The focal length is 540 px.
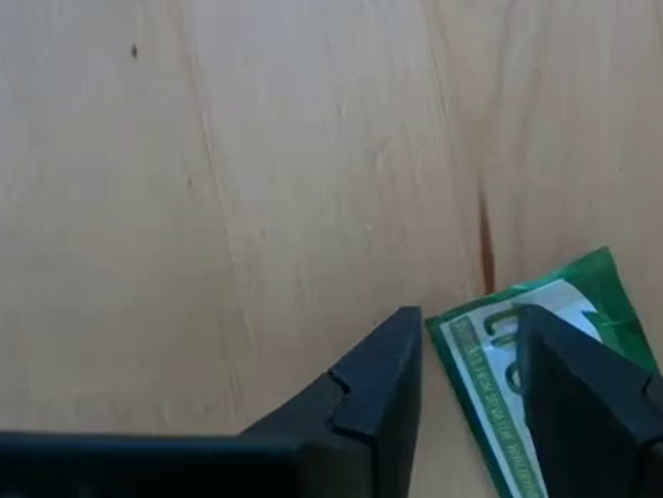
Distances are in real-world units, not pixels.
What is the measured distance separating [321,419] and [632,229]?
63 millimetres

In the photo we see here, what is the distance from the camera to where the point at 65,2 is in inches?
3.73

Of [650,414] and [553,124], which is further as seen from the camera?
[553,124]

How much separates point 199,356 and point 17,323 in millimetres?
32

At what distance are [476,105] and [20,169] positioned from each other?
0.258 ft

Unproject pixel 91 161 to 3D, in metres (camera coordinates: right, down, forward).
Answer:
(-0.040, -0.015, 0.097)

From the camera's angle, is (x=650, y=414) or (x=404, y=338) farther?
(x=404, y=338)

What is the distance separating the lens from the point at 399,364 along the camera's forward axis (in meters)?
0.079

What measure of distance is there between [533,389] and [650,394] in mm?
26

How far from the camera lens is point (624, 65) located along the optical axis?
85 millimetres

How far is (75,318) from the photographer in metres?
0.099

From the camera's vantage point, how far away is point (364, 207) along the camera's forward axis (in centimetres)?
9.2

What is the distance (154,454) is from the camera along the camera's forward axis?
0.037m

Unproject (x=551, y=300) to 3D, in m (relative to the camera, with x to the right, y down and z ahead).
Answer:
(0.038, 0.009, 0.089)

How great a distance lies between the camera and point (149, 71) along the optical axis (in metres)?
0.094

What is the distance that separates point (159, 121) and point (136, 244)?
0.070 ft

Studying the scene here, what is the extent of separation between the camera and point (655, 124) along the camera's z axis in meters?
0.085

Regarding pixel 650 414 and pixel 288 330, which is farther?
pixel 288 330

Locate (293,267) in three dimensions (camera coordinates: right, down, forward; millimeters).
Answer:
(-6, 3, 94)

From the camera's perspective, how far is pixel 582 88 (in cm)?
8.6
